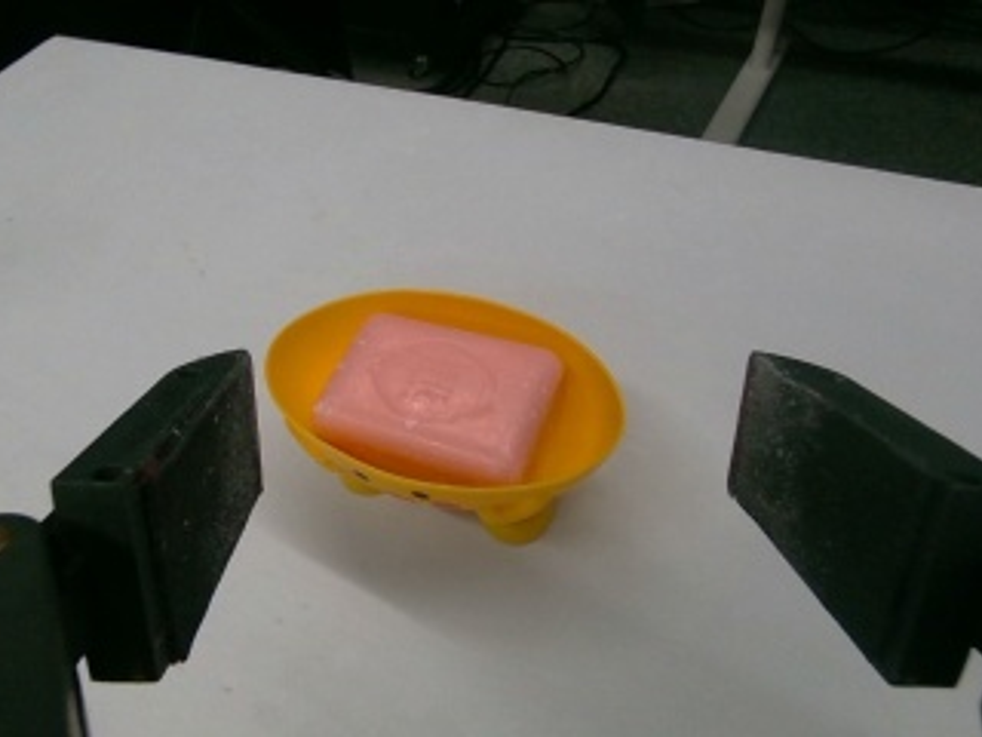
In the real world, how long is the yellow bowl at x=510, y=508? A rough figure will do.
125 millimeters
For a 38 millimeters opening, is the pink soap at x=440, y=391 narrow enough?
no
Between the pink soap at x=440, y=391 and the yellow bowl at x=510, y=508, what's the distance? A rough figure will do.
44 millimeters
Range to the pink soap at x=440, y=391? A rough figure will do.
221 millimeters
